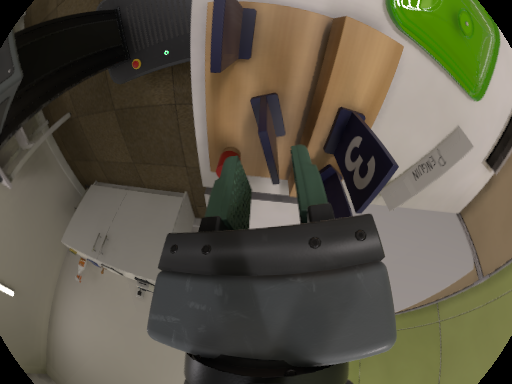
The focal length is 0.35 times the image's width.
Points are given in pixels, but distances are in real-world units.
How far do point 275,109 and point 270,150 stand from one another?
7.2cm

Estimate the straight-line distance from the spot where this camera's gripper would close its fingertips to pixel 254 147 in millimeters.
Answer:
88

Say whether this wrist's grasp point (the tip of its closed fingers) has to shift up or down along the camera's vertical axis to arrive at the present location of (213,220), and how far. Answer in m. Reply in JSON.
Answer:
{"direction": "down", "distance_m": 0.030}

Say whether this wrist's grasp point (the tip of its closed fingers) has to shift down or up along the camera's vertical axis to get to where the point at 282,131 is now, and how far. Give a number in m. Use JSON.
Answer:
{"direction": "up", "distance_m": 0.050}

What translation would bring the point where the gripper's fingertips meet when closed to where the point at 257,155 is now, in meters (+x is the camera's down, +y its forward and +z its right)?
(-0.029, 0.088, -0.008)

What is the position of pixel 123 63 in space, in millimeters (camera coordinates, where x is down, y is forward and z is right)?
(-537, 449, -554)

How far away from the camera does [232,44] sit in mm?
89

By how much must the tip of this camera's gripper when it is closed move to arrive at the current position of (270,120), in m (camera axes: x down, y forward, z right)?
(-0.047, 0.017, 0.003)

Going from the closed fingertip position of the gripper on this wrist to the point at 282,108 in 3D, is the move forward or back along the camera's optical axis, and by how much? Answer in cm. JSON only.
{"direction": "forward", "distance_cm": 3.8}

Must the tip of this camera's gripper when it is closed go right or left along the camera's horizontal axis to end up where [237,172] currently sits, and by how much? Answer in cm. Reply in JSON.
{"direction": "left", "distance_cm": 2.2}

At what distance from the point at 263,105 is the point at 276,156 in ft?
0.149

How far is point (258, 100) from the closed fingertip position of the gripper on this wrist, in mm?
79

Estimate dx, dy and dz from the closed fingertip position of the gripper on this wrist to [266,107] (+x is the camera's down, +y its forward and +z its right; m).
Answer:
(-0.053, 0.003, -0.001)

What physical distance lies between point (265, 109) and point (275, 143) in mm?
38

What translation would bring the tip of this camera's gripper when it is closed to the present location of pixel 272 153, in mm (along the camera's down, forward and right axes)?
(-10, -10, 2)

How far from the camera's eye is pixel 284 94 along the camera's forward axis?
156mm

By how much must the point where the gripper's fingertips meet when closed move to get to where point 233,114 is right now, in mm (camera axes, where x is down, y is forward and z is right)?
(-67, 46, -34)

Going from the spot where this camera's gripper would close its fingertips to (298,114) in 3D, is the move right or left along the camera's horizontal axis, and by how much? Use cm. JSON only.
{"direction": "right", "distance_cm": 3.5}

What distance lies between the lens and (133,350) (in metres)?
0.814

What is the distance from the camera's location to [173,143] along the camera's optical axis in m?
1.085
